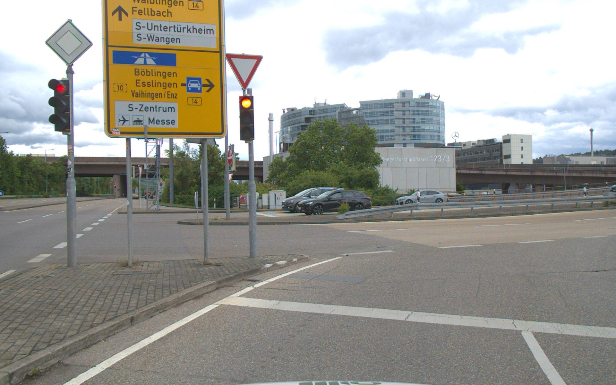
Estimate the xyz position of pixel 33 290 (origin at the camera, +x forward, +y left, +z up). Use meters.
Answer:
(7.09, 3.83, -1.32)

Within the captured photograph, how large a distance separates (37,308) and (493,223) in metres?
20.4

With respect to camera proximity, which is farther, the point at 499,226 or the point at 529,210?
the point at 529,210

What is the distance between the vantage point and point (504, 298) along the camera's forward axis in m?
7.37

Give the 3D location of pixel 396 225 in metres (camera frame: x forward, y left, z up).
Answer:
(22.40, -3.61, -1.48)

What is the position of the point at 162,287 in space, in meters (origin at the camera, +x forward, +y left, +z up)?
(7.50, 2.18, -1.35)

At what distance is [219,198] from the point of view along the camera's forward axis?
2139 inches

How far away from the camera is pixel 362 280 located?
28.9 feet

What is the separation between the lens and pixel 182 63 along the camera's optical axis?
10035 mm

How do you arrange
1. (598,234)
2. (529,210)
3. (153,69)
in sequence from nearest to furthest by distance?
(153,69), (598,234), (529,210)

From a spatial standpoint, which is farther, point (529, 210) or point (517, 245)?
point (529, 210)

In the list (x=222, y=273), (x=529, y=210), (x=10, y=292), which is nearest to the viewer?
(x=10, y=292)

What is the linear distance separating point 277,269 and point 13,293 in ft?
14.9

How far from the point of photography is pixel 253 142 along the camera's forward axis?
11.1 meters

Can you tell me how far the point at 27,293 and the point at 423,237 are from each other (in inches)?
491

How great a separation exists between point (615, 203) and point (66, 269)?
34.4 metres

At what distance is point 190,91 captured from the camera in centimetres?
1010

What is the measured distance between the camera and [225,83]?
1035 centimetres

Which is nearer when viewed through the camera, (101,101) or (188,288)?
(188,288)

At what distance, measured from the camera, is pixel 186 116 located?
10.0 meters

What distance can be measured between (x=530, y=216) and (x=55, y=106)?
962 inches

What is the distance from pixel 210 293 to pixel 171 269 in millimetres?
2387

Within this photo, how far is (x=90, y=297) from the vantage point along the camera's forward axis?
6.69 m
